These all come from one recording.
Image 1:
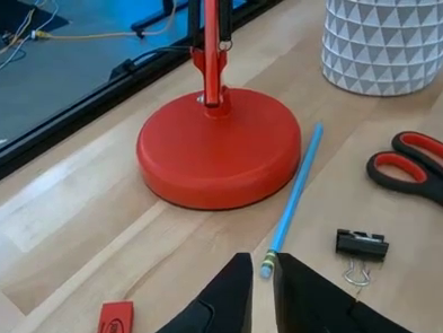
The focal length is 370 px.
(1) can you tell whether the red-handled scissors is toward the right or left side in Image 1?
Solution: Right
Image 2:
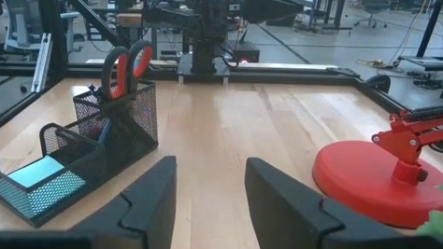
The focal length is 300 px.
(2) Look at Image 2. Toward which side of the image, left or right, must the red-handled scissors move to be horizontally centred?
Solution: Right
